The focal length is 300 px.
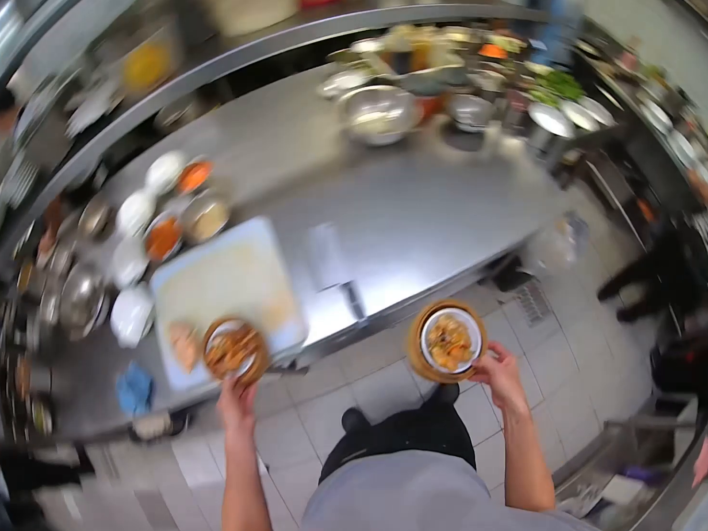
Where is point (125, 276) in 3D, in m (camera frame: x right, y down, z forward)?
(-0.638, 0.025, 0.640)

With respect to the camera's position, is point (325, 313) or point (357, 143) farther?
point (357, 143)

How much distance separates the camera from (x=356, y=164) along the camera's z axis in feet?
2.702

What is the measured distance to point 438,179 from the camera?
80.2 cm

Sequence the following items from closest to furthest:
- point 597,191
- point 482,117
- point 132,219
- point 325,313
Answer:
point 325,313 → point 132,219 → point 482,117 → point 597,191

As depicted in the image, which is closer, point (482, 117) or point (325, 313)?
point (325, 313)

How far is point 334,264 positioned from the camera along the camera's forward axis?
70.6 cm

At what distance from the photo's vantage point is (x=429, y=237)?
2.494 ft

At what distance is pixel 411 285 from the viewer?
0.683 meters

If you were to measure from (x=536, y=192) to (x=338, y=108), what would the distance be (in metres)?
0.664

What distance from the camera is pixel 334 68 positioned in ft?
3.091

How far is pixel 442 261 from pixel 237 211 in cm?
54.9

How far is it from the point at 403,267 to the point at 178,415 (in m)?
1.161

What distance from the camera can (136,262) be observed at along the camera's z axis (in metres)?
0.664

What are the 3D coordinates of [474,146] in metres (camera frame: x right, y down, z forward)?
(0.372, -0.373, 0.808)

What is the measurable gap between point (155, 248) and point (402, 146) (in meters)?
0.772

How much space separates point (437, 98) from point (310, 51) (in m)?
1.381

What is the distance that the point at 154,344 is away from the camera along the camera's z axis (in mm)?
613

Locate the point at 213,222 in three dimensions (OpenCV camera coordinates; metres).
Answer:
(-0.364, -0.112, 0.699)

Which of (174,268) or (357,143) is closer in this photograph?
(174,268)

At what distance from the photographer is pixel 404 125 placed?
2.598 ft

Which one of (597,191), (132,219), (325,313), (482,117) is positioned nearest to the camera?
(325,313)

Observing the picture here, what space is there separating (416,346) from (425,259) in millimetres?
313
